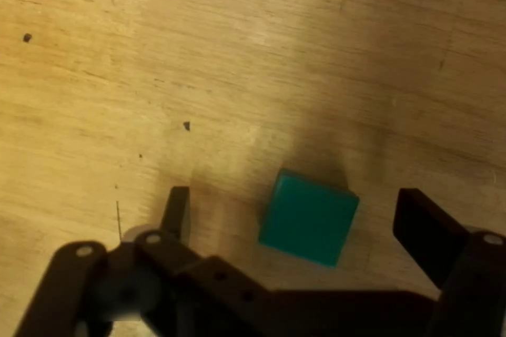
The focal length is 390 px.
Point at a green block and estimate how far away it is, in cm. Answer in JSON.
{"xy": [312, 208], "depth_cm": 15.9}
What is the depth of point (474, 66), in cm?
17.1
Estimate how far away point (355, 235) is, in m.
0.182
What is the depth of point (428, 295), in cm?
18.0
